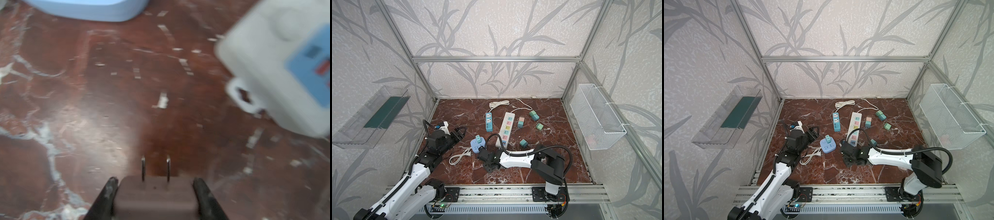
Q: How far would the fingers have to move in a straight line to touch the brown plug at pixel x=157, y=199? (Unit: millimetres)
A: 18 mm
